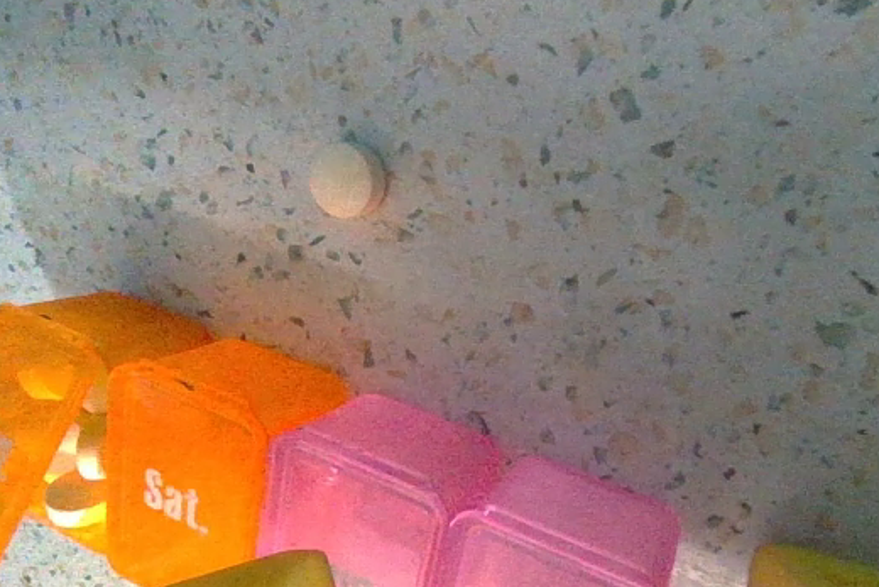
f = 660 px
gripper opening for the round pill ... 1.2 centimeters.
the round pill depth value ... 9.9 centimeters.
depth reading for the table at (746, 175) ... 8.4 centimeters.
